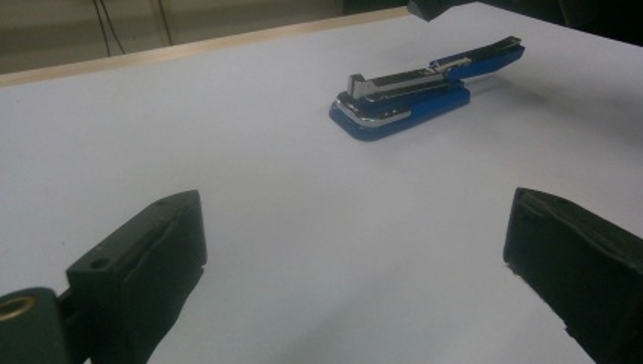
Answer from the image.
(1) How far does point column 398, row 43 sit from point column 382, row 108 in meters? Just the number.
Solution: 0.201
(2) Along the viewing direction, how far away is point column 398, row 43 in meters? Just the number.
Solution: 0.424
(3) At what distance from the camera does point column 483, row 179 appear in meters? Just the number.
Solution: 0.235
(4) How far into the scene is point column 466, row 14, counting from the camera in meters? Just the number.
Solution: 0.519
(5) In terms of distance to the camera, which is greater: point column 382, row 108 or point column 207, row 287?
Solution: point column 382, row 108
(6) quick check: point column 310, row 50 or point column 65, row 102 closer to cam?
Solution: point column 65, row 102
